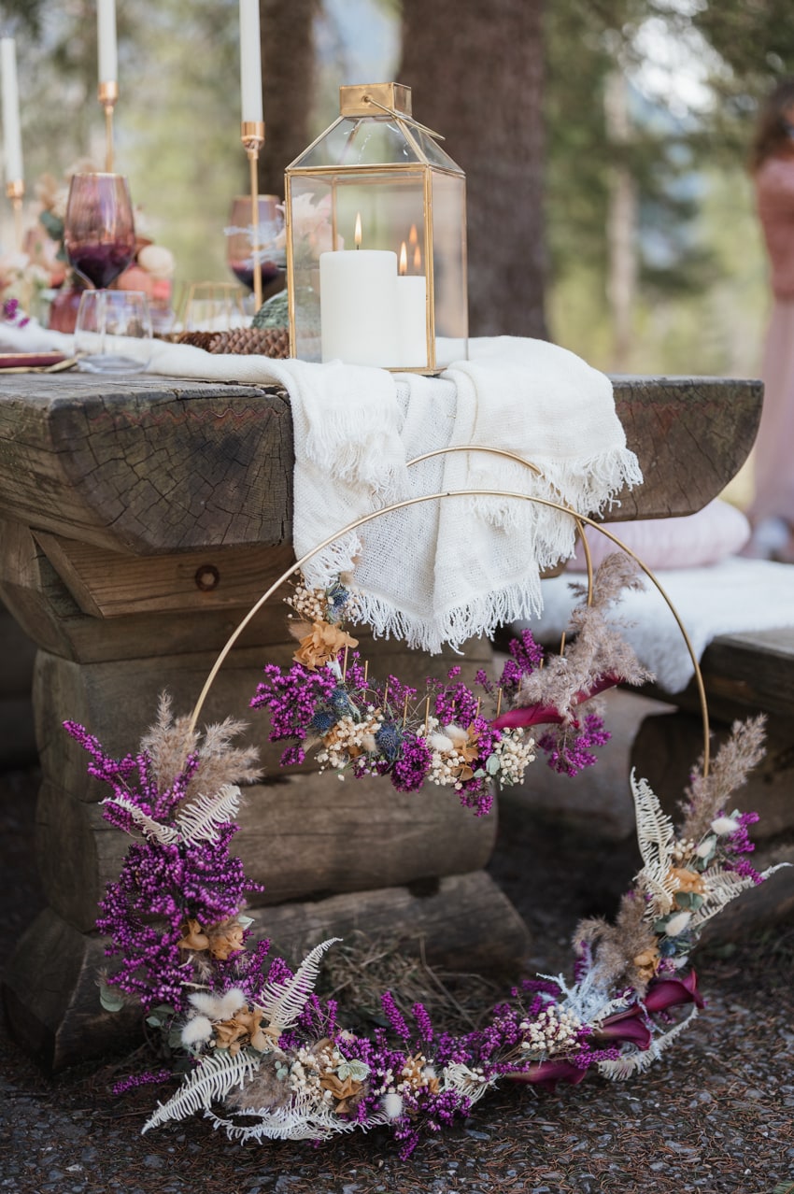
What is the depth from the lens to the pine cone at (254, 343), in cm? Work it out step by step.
Edges: (209, 345), (289, 346)
Real size across the view ~ 12.6 cm
Size in pixels = sqrt((289 - 209)**2 + (346 - 345)**2) = 80 px
Focal length ~ 1260 px
Depth = focal length * real size / size in pixels = 1260 * 12.6 / 80 = 198.4 cm
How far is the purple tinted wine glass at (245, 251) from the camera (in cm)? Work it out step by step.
Edges: (249, 195), (252, 291)
Real size across the view ~ 18.7 cm
Size in pixels = sqrt((252 - 249)**2 + (291 - 195)**2) = 96 px
Depth = focal length * real size / size in pixels = 1260 * 18.7 / 96 = 245.4 cm
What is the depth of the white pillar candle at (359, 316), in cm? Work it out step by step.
Edges: (358, 249), (360, 365)
Real size across the view ~ 16.4 cm
Size in pixels = sqrt((360 - 358)**2 + (365 - 249)**2) = 116 px
Depth = focal length * real size / size in pixels = 1260 * 16.4 / 116 = 178.1 cm
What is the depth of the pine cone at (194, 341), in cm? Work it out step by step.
Edges: (171, 336), (216, 341)
Real size across the view ~ 7.9 cm
Size in pixels = sqrt((216 - 171)**2 + (341 - 336)**2) = 45 px
Depth = focal length * real size / size in pixels = 1260 * 7.9 / 45 = 221.2 cm
